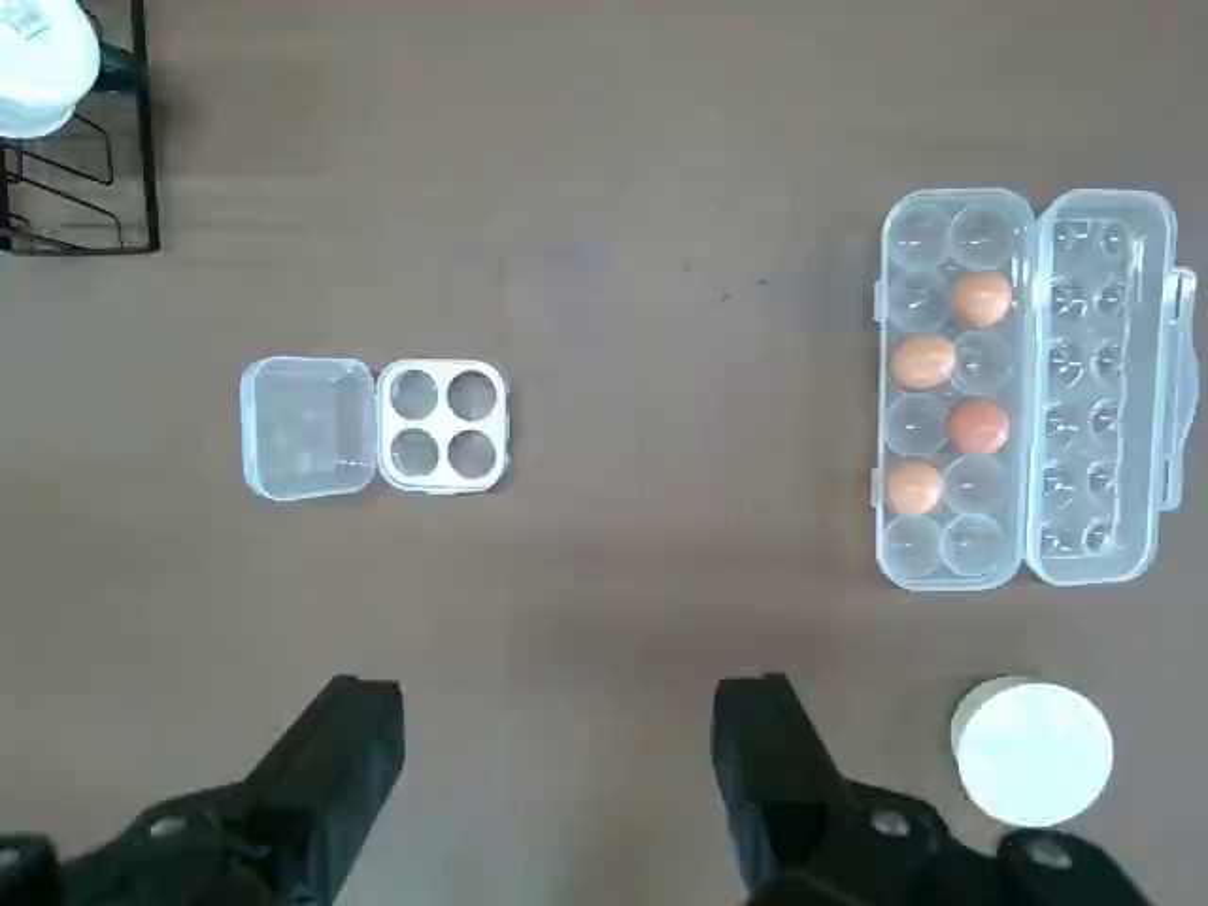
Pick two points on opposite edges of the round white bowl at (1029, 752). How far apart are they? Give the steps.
Real span ≈ 12.7 cm
Opposite edges: (952, 752), (1112, 752)
Span in pixels = 1112 - 952 = 160 px
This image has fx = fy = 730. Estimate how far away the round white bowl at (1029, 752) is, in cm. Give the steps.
Depth = focal length * real span / span in pixels = 730 * 12.7 / 160 = 57.9 cm
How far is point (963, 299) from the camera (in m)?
0.540
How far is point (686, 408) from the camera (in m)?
0.598
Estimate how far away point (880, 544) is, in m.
0.571
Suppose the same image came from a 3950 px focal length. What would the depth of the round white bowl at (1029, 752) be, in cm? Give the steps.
Depth = focal length * real span / span in pixels = 3950 * 12.7 / 160 = 313.5 cm
